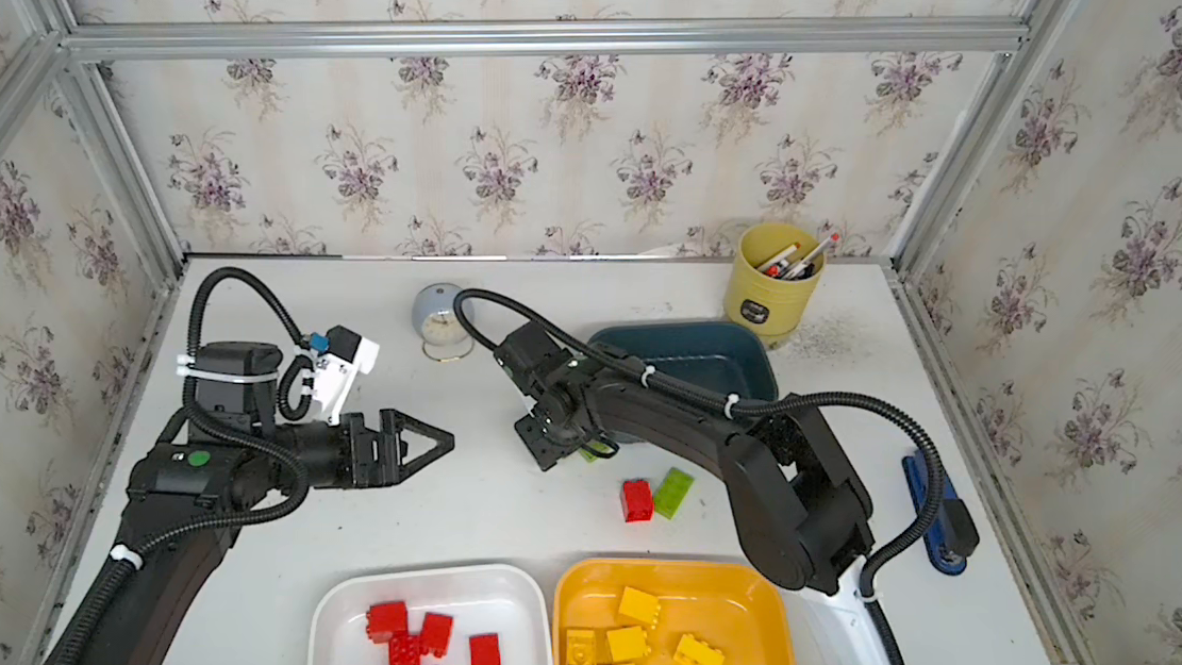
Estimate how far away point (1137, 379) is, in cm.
85.5
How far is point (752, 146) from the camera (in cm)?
115.0
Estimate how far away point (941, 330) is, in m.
1.22
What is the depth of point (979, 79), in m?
1.06
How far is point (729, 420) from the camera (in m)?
0.62
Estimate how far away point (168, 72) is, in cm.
107.5
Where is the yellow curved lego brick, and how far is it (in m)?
(580, 648), 0.851 m
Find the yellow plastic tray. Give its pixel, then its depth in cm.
(639, 643), 82.9 cm
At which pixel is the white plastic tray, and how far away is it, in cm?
(393, 652), 81.4 cm
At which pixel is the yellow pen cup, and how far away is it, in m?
(778, 270), 1.082 m
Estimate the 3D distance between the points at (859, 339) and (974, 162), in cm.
29.7
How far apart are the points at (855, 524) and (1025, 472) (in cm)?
59.4
